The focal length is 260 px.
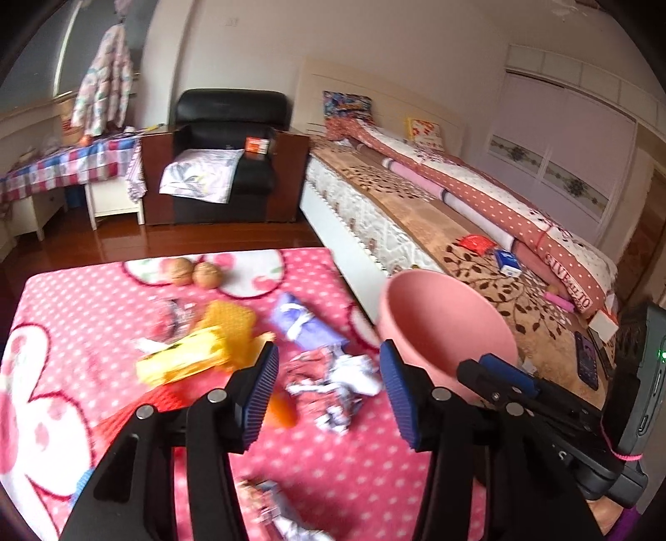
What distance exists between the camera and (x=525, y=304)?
430 millimetres

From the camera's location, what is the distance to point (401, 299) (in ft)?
1.302

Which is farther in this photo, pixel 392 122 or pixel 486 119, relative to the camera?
pixel 486 119

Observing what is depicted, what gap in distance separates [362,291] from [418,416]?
873 millimetres

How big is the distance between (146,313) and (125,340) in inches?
1.78

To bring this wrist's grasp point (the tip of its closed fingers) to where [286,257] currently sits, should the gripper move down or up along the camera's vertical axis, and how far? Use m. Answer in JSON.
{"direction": "up", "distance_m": 0.072}

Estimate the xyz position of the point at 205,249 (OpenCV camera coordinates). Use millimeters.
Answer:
(-624, -166, 1164)

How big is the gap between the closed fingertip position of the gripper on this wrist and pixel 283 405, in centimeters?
11.1

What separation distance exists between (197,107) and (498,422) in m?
1.933

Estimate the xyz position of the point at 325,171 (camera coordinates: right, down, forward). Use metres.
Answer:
(-0.029, -0.533, 1.147)

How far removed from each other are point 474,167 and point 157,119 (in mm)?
3230

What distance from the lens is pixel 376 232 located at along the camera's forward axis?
825mm

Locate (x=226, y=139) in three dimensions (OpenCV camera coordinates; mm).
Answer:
(-677, -923, 1370)

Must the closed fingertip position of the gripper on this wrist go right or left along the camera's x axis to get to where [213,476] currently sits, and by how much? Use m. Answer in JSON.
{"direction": "left", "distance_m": 0.028}

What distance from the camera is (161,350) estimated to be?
0.187 metres

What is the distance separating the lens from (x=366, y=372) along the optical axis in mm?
215

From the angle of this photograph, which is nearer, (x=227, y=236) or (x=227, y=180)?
(x=227, y=180)

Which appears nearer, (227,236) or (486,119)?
(227,236)

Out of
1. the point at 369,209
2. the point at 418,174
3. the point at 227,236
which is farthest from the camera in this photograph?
the point at 227,236

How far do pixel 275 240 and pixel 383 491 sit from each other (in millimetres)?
1295

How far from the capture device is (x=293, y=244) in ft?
4.431

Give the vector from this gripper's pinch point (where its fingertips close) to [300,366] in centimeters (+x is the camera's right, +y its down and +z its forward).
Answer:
(-2.7, 4.1, 9.2)

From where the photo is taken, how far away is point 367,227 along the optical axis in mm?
874

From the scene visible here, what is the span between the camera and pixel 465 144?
2255 millimetres

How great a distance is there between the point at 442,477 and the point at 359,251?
0.913 m

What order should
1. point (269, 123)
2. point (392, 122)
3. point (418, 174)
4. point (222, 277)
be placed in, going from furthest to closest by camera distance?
point (392, 122)
point (269, 123)
point (418, 174)
point (222, 277)

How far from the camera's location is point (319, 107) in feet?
5.153
